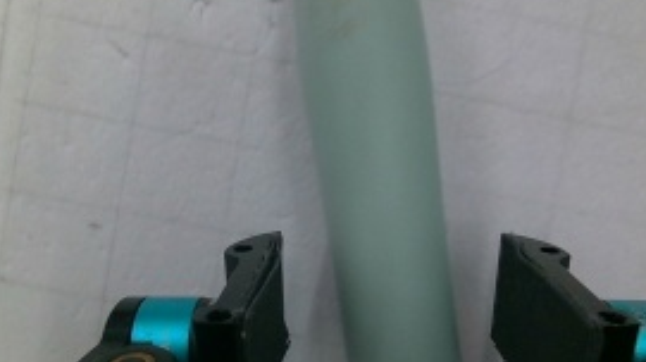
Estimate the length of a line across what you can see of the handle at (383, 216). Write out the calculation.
Physical size ≈ 2.3 cm
Edges: (327, 223), (443, 209)
Size in the image = √((443 - 327)² + (223 - 209)²) = 117 px
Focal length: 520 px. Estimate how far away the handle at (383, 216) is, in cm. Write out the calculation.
Distance from the camera = focal length · physical size / size in the image = 520 · 2.3 / 117 = 10.2 cm
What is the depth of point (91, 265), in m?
0.116
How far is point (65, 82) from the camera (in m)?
0.113
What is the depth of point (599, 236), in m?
0.118
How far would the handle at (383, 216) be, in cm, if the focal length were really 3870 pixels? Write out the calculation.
Distance from the camera = focal length · physical size / size in the image = 3870 · 2.3 / 117 = 76.1 cm
